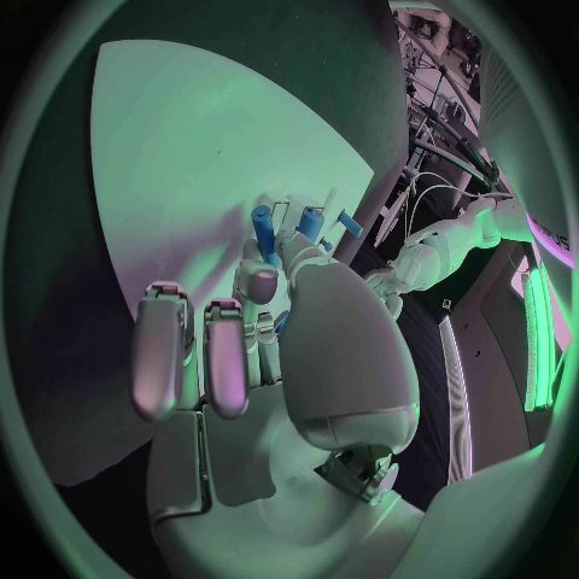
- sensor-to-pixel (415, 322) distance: 183.1 cm
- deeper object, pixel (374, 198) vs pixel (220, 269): pixel (374, 198)
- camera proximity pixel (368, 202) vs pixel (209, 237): pixel (209, 237)
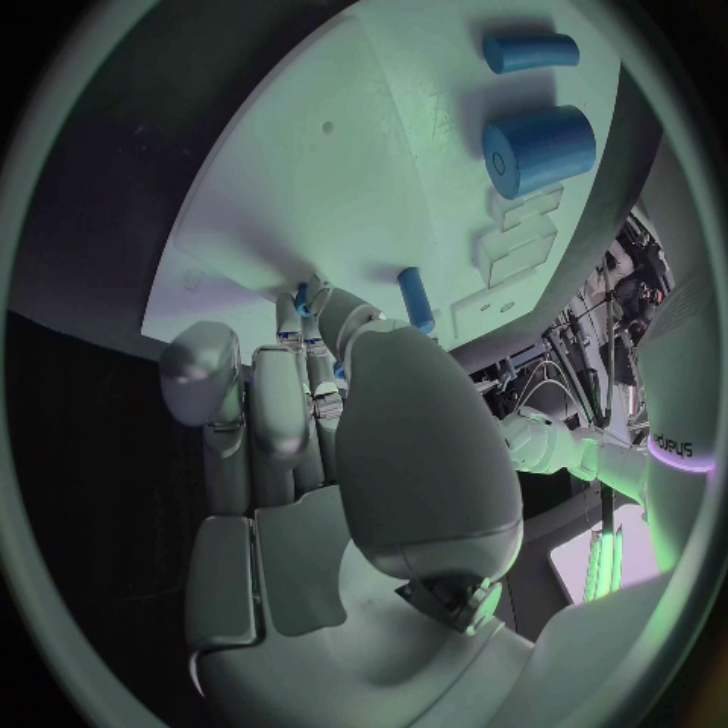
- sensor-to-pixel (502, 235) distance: 12.0 cm
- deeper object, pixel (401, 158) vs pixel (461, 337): pixel (461, 337)
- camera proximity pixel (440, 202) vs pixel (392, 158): pixel (392, 158)
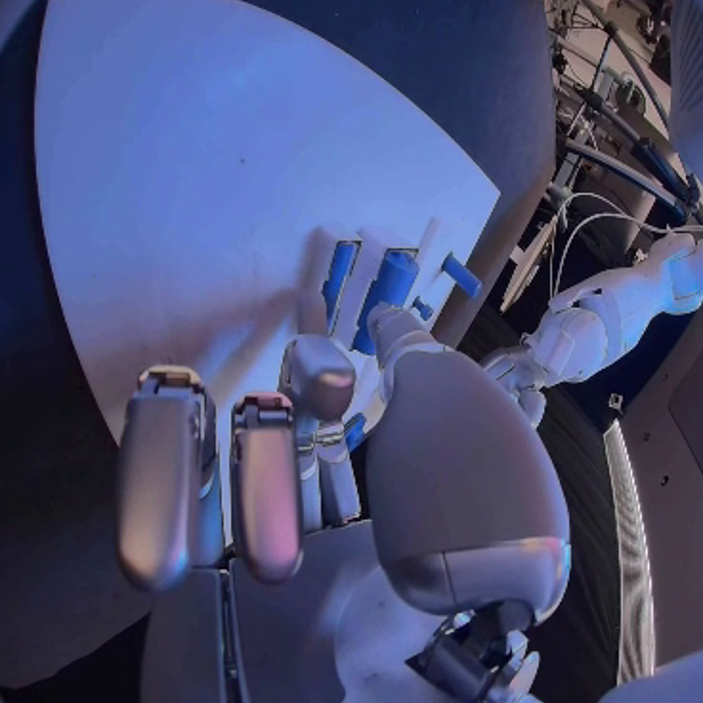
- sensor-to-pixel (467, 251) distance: 30.0 cm
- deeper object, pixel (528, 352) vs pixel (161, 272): pixel (528, 352)
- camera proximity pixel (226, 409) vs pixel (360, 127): pixel (360, 127)
